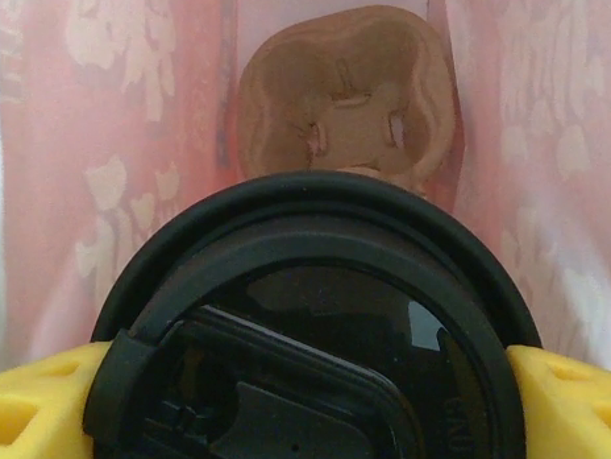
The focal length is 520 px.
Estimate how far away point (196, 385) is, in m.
0.079
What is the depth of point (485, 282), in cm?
9.5
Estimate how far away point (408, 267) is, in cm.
7.8
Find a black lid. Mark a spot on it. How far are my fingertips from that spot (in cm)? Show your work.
Where the fingertips would meet: at (319, 372), depth ≈ 9.3 cm
Black lid: at (314, 327), depth ≈ 8.2 cm
Forward = object depth − fingertip depth = 8.2 − 9.3 = -1.1 cm
Right of the fingertips ≈ -0.1 cm
Down from the fingertips ≈ -1.2 cm
Total distance = √(forward² + right² + down²) = √((-1.1)² + (-0.1)² + (-1.2)²) = 1.6 cm
